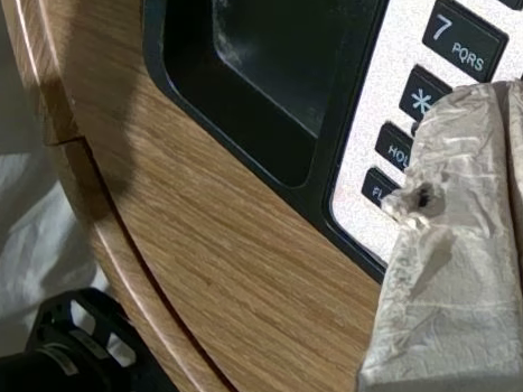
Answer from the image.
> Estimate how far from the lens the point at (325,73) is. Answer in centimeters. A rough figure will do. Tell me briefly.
It's roughly 16 cm from the lens.
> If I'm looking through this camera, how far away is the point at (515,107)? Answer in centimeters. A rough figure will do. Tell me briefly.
Close to 11 cm.
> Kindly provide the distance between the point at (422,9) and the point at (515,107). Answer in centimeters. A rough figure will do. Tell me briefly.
They're about 3 cm apart.
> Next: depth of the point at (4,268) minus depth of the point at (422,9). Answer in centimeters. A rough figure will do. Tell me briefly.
It's 60 cm farther away.
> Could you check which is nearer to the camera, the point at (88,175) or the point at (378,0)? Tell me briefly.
The point at (378,0) is closer to the camera.
